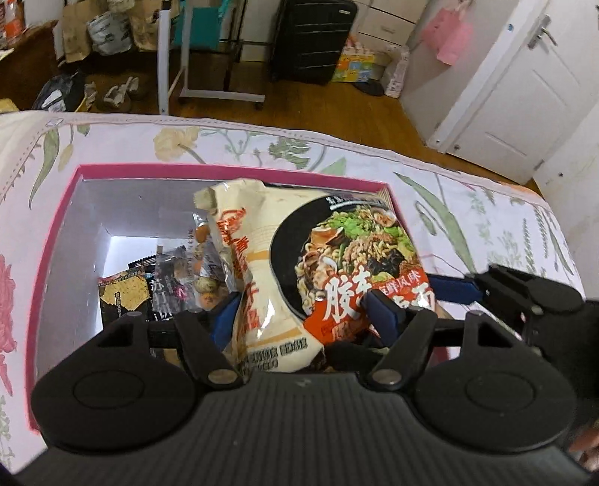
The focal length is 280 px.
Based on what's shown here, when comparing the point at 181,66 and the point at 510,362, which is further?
the point at 181,66

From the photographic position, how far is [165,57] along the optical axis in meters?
0.60

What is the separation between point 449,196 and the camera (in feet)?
1.46

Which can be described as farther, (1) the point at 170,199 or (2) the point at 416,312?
(1) the point at 170,199

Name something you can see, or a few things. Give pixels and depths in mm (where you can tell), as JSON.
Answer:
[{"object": "smaller snacks", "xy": [165, 284], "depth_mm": 231}, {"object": "instant-noodle packet", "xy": [330, 262], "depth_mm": 146}, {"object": "pink box", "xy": [52, 231]}]

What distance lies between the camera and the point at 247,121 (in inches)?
42.30

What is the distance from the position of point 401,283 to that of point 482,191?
46.6cm

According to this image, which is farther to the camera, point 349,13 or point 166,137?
point 349,13

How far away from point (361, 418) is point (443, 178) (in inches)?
20.19

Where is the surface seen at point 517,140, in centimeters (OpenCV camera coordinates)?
(127.5, -54.1, 122.9)

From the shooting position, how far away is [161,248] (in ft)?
0.83

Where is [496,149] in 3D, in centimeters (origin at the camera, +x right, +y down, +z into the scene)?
(114.8, -48.4, 131.0)

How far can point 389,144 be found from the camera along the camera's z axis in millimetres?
1267

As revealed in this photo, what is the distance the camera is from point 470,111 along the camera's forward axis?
1.13m

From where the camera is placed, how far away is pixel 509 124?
115.0 centimetres

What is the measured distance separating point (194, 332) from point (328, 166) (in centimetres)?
34.9

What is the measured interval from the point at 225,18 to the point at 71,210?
1372 mm

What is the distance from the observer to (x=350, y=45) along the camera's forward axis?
134.3 centimetres
